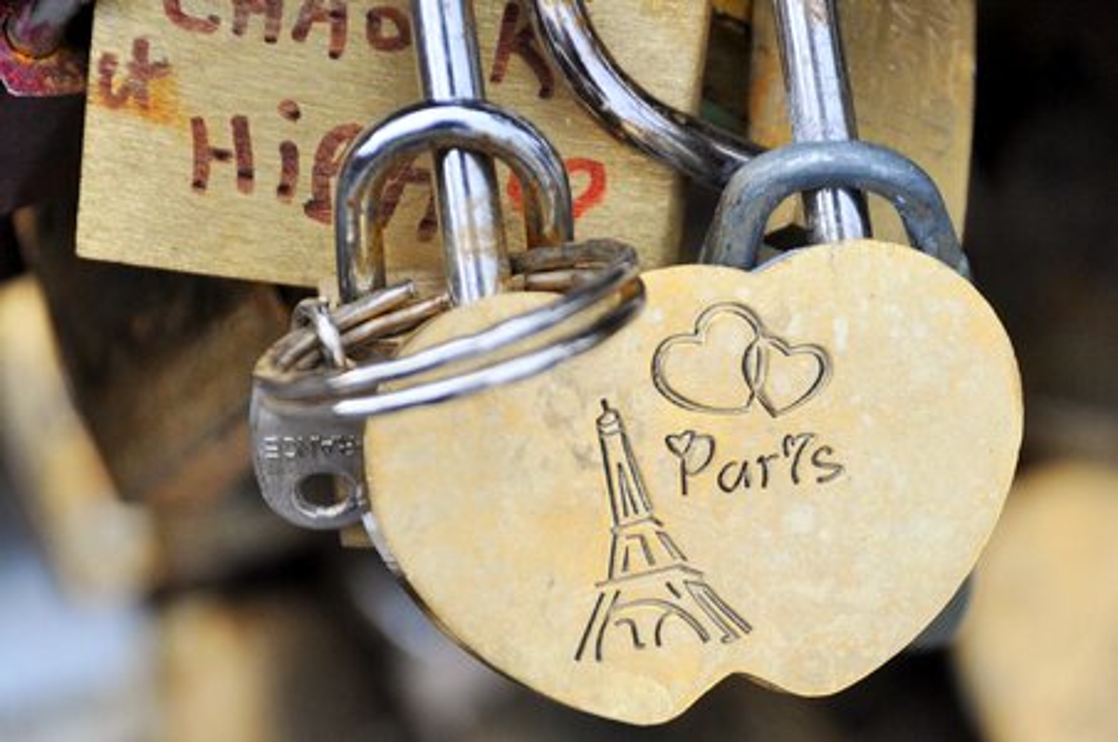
Please report the distance between the lens and the metal shackle loop at [829, 174]. [centimetres] A rough figure will do. -> 22
